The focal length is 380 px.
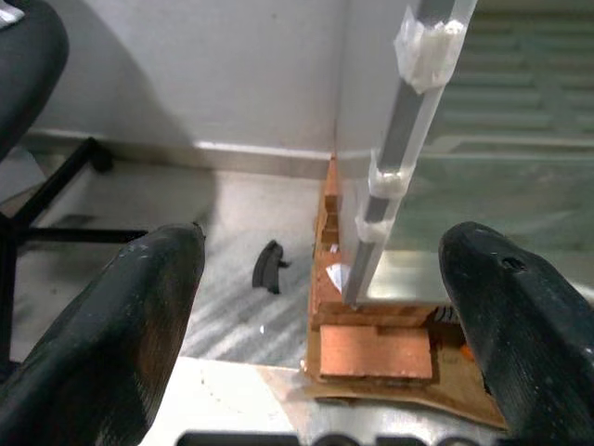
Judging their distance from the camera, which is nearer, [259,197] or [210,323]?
[210,323]

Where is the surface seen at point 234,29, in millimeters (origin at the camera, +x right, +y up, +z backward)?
(-120, 357, -689)

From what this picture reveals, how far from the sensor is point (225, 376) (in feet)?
2.41

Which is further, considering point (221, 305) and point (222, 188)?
point (222, 188)

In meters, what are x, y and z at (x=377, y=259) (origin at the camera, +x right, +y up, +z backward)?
(0.093, -0.044, -0.450)

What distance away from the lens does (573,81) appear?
45.0 centimetres

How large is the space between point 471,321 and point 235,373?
0.73 metres

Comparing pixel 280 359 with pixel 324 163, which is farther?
pixel 324 163

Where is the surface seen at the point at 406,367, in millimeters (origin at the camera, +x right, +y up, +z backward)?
(193, -259, -672)

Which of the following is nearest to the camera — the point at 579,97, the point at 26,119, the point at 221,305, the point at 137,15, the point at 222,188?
the point at 579,97

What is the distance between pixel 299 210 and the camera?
0.94 metres

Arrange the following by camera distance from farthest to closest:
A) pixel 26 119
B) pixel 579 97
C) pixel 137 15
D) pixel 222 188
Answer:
pixel 222 188 → pixel 137 15 → pixel 26 119 → pixel 579 97

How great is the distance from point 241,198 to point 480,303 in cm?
89.4

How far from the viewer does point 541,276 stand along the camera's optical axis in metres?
0.07

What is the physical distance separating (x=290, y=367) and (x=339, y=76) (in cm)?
58.2

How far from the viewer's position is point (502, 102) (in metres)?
0.43

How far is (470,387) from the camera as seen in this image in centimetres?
70.2

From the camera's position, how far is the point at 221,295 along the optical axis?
32.36 inches

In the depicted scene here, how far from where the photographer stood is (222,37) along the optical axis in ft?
2.31

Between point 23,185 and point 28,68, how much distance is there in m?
0.52

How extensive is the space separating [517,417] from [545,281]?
1.05 inches

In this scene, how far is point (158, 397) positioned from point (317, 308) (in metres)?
0.59

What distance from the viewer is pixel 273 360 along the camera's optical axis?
2.465ft
